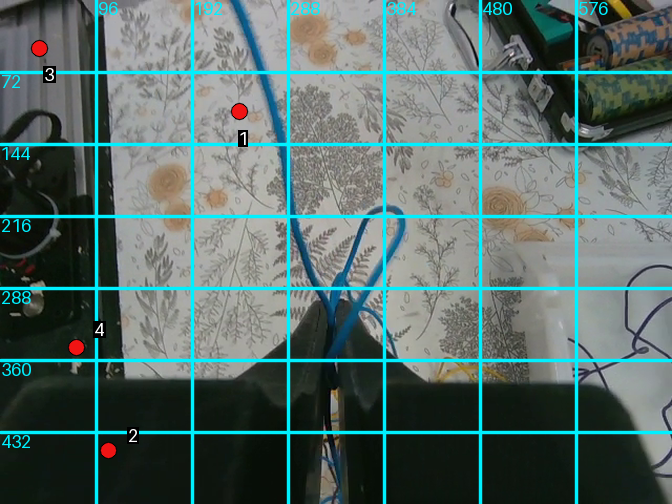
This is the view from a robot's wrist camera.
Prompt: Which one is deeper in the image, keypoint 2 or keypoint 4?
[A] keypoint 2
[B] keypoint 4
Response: B

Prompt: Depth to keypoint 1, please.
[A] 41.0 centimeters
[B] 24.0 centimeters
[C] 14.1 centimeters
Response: A

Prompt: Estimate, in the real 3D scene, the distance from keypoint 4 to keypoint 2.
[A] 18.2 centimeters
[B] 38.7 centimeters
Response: B

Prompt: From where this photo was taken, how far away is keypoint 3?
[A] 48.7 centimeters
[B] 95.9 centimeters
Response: A

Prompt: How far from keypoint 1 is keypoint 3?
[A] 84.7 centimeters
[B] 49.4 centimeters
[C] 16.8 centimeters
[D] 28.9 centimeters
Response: D

